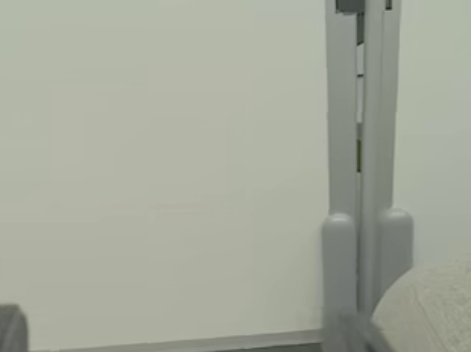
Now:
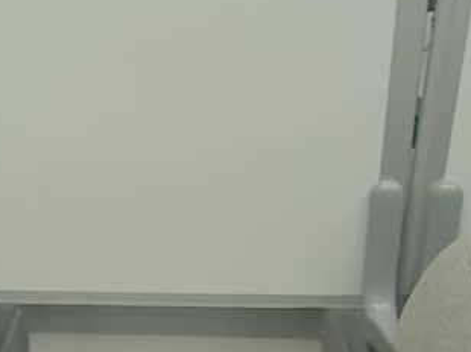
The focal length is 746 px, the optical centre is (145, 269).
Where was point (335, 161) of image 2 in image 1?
[284, 198]
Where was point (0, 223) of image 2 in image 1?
out of view
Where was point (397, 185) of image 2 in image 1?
[347, 218]
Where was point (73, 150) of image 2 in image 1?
[24, 211]
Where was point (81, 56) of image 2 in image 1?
[22, 118]
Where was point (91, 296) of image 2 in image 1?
out of view
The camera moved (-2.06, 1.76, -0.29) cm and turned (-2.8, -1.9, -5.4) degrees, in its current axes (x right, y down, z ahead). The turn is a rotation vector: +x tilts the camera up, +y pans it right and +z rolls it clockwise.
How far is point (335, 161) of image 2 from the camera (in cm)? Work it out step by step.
In image 1: (284, 198)
Lens distortion: small
Corrected for the turn = (284, 198) rotated by (2.8, 1.9, 5.4) degrees = (318, 175)
Disparity in x = 318 - 335 = -17 px
Pixels from centre = 318 - 145 = 173 px
Depth = (focal length · move right - pixels from centre · move ahead) / disparity = (746 · (-2.06) - 173 · (-0.29)) / (-17) = (-1536.76 - (-50.17)) / (-17) = -1486.59 / (-17) = 87.4 cm
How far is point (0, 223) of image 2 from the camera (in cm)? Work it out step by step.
In image 1: out of view, so can't triangulate
Depth by eye ≈ 97.0 cm
